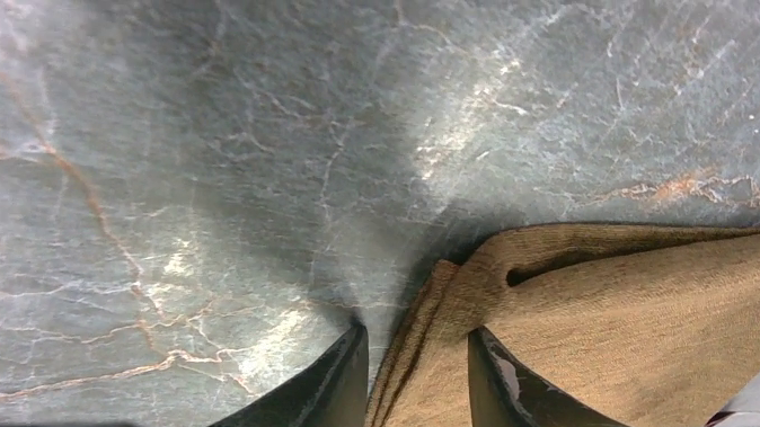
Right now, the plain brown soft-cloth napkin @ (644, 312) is 9.3 cm from the gripper tips.
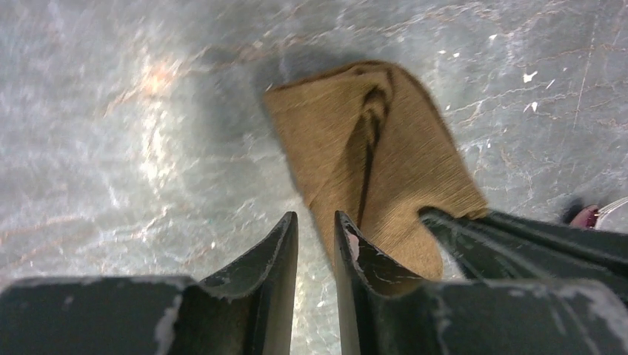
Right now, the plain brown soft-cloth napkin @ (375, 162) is 4.7 cm from the gripper tips.
